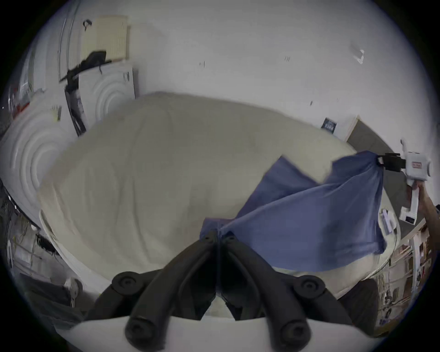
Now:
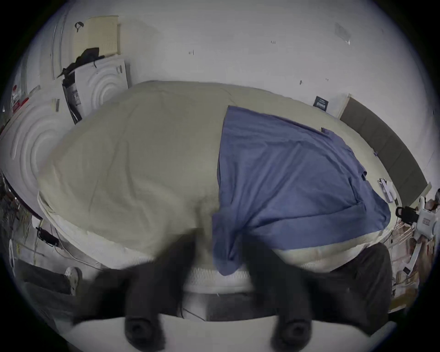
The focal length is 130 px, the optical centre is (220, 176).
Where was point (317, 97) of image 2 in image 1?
[326, 119]
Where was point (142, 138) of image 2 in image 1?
[151, 179]
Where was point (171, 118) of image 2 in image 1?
[181, 152]
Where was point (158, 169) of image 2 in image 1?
[171, 225]
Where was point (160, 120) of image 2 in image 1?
[169, 153]
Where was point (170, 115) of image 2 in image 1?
[180, 147]
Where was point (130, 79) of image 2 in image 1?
[138, 88]
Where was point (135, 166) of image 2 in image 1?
[145, 216]
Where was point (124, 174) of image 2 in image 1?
[135, 224]
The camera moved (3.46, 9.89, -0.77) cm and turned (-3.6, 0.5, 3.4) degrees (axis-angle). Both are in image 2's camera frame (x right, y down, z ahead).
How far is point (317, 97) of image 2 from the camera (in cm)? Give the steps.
In image 1: (326, 119)
Lens distortion: too large to triangulate
Depth: about 87.7 cm
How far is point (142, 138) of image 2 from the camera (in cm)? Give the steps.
In image 1: (151, 179)
Lens distortion: too large to triangulate
Depth: about 29.8 cm
